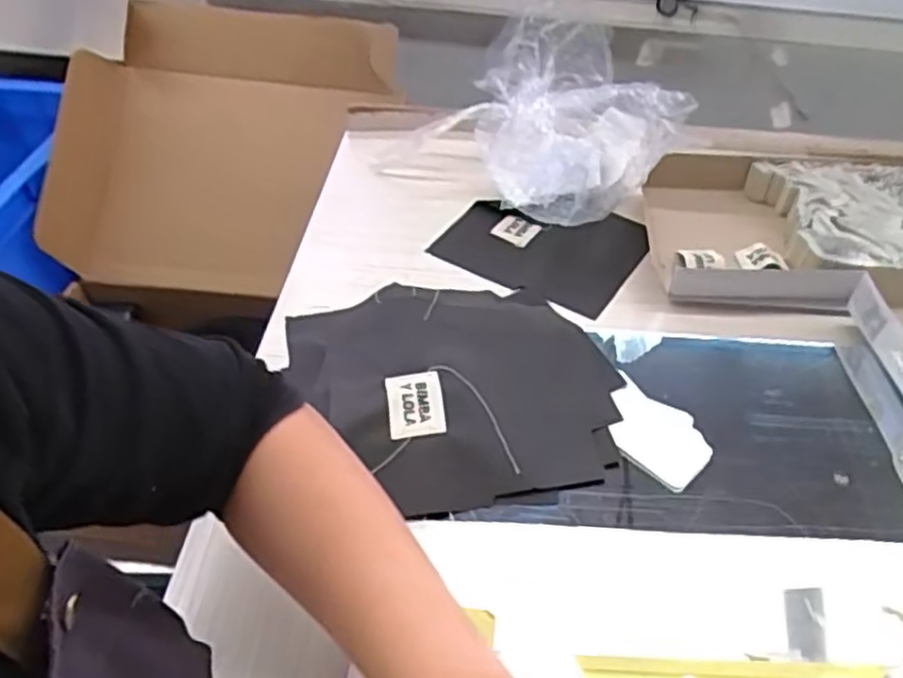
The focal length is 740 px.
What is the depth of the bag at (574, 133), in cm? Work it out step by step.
Edges: (489, 57), (647, 179)
Real span ≈ 18.8 cm
Span in the image = √((647 - 489)² + (179 - 57)²) = 200 px
Depth = focal length × real span / span in the image = 740 × 18.8 / 200 = 69.6 cm
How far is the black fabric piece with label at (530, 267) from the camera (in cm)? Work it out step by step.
Edges: (462, 214), (630, 276)
Real span ≈ 15.9 cm
Span in the image = √((630 - 462)² + (276 - 214)²) = 179 px
Depth = focal length × real span / span in the image = 740 × 15.9 / 179 = 65.7 cm
